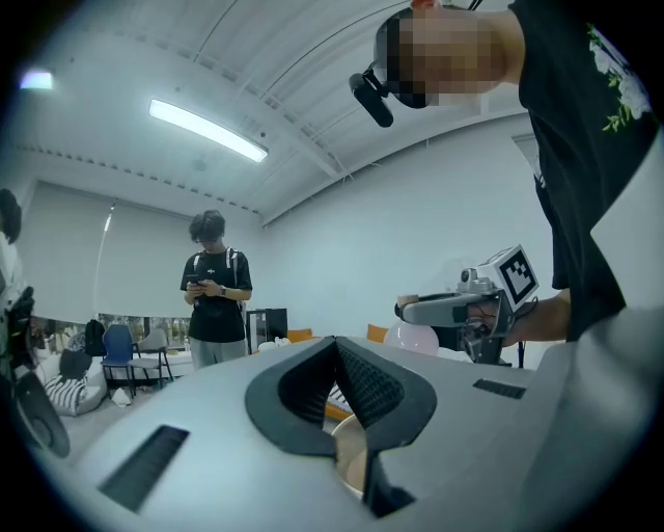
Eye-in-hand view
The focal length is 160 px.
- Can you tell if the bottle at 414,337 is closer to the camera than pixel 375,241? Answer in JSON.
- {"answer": true}
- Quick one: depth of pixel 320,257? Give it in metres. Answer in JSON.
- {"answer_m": 2.322}
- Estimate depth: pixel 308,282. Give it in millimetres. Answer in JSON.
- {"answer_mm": 2395}
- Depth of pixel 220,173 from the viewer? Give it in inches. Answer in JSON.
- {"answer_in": 74.3}
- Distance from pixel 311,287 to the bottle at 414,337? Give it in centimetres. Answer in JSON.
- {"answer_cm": 223.3}
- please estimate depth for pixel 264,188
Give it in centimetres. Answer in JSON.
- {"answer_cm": 243.9}
